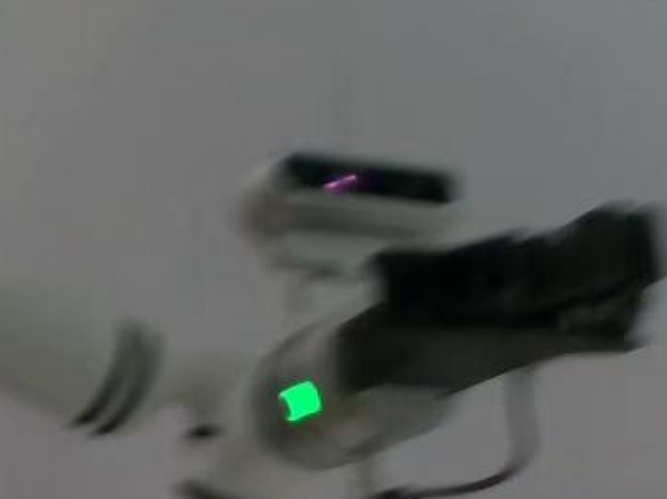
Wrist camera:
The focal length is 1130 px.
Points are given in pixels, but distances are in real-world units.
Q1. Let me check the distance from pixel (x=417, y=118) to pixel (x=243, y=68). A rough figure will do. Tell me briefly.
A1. Best guess: 12cm.

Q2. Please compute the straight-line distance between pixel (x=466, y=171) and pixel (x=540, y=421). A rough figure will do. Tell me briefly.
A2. Roughly 19cm in a straight line.

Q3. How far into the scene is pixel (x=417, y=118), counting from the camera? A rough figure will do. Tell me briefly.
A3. 74cm, roughly.

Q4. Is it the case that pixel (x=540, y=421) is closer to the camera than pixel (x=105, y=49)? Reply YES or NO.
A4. NO

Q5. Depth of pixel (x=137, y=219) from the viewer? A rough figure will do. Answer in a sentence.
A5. I'd estimate 72cm.

